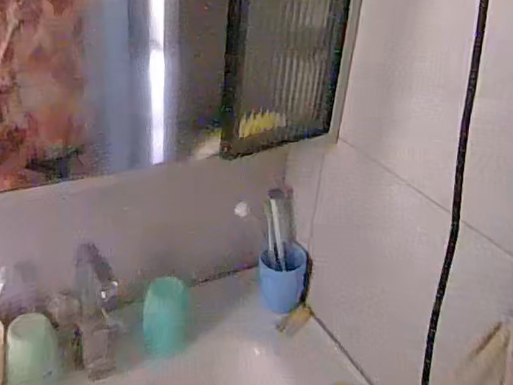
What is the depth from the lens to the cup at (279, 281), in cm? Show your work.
Edge pixels: (291, 243), (291, 311)
Actual span parallel to the image plane ≈ 10.5 cm
Span in the image = 311 − 243 = 68 px
Focal length ≈ 520 px
Depth = focal length × actual span ÷ span in the image = 520 × 10.5 ÷ 68 = 80.3 cm
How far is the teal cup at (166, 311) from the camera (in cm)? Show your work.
Edge pixels: (166, 276), (166, 356)
Actual span parallel to the image plane ≈ 11.5 cm
Span in the image = 356 − 276 = 80 px
Depth = focal length × actual span ÷ span in the image = 520 × 11.5 ÷ 80 = 74.8 cm
